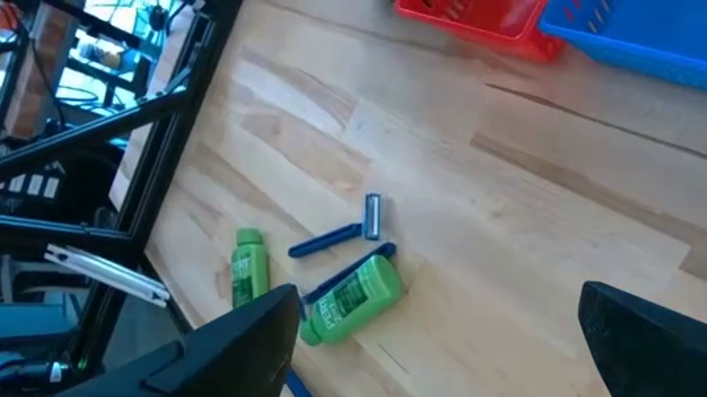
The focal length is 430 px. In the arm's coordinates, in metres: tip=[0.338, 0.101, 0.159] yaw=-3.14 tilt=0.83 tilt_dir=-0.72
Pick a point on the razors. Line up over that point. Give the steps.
Razors: pixel (335, 237)
Where the gripper would land: (619, 307)
Error right in the image: about -0.215 m
Error up in the image: about 0.056 m
Image right, in the arm's axes = (cos(yaw), sin(yaw)) = (cos(-3.14), sin(-3.14)) = (-1.000, -0.002)
Image up, in the arm's axes = (-sin(yaw), cos(yaw)) = (0.002, -1.000)
Move = error right * image right + error up * image up = -0.215 * (-1.000, -0.002) + 0.056 * (0.002, -1.000) = (0.215, -0.056) m
Goal = tip + move = (0.338, 0.101) + (0.215, -0.056) = (0.553, 0.045) m
Distance to move = sqrt(0.215^2 + (-0.056)^2) = 0.222 m
Lined up already (within 0.02 m)? 0.222 >= 0.02, so no
